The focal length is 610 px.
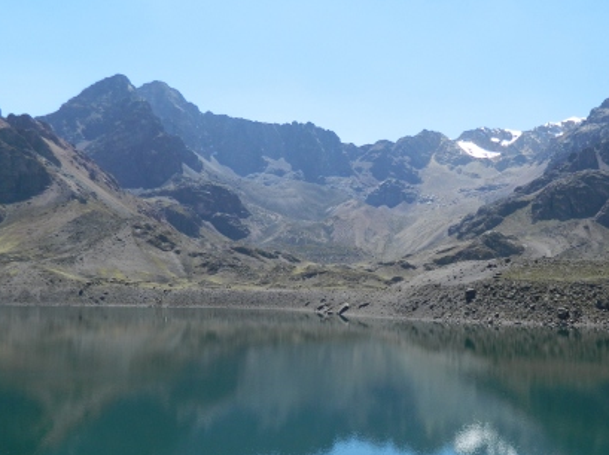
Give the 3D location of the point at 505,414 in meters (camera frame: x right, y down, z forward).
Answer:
(19.46, 18.19, 55.93)

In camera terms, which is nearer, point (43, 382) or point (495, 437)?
point (495, 437)

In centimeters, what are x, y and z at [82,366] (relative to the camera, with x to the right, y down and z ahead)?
(-2838, 1823, 7989)

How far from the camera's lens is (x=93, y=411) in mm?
55709

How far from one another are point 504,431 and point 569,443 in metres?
5.88

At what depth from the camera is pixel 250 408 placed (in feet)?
195

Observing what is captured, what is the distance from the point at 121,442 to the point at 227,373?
33820mm

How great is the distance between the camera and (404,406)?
61764 millimetres

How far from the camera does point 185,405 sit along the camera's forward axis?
59.7 m

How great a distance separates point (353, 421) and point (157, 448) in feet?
62.3

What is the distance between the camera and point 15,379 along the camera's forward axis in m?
68.7

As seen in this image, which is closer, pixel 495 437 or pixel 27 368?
pixel 495 437

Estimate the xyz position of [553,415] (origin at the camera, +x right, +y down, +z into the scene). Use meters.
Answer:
(23.70, 18.04, 54.63)

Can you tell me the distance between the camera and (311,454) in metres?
44.0

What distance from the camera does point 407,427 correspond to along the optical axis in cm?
5297

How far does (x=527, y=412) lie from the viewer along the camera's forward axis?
56155 millimetres

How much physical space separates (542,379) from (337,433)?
34.5 meters

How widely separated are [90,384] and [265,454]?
3195 centimetres

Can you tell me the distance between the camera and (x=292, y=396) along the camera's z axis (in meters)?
65.8

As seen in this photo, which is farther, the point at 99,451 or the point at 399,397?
the point at 399,397

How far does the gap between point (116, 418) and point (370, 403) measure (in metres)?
25.3
